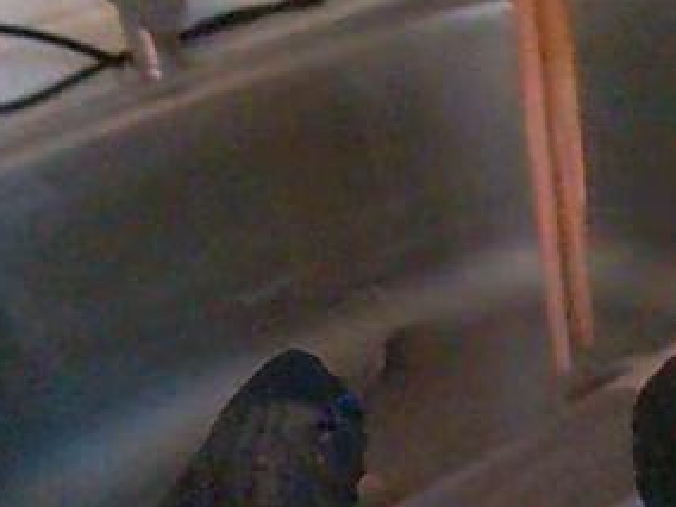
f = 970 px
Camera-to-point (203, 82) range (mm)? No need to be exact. 522 mm
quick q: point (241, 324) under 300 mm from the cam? no
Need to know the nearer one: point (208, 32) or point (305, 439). point (305, 439)
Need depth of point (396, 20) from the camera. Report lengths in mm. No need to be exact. 568 mm
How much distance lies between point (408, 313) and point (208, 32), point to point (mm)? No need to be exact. 208 mm
